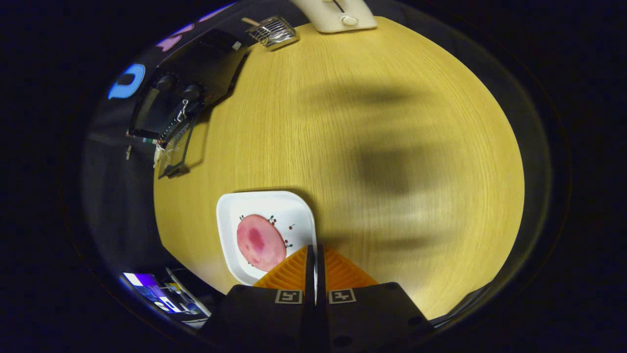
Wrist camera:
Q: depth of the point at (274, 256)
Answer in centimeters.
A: 16.0 centimeters
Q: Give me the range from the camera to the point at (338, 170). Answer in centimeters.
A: 15.6 centimeters
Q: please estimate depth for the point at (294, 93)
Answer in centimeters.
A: 19.0 centimeters
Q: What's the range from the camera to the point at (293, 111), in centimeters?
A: 18.5 centimeters
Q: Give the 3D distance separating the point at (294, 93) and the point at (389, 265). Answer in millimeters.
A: 269 millimeters
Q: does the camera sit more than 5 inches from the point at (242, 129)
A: yes
